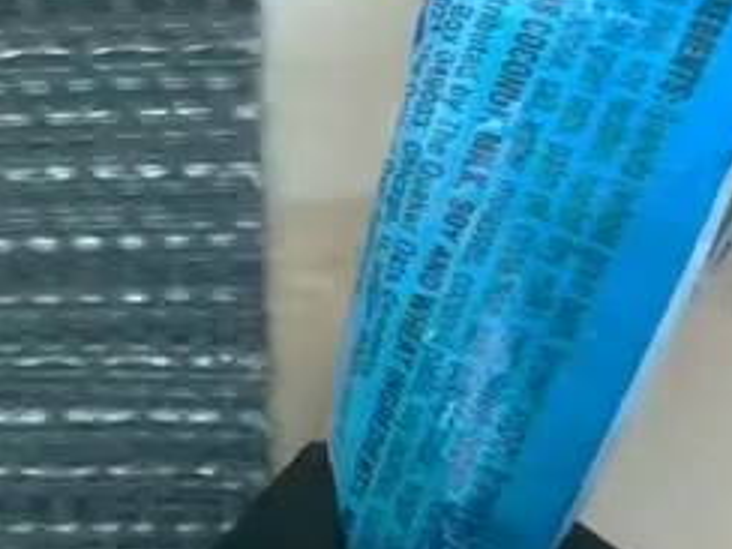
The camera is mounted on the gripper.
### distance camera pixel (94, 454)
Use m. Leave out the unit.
0.119

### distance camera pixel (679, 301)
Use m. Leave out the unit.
0.071

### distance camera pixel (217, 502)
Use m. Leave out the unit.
0.120

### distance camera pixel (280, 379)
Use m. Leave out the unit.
0.118

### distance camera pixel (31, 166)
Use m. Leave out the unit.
0.113

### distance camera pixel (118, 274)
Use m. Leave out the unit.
0.115

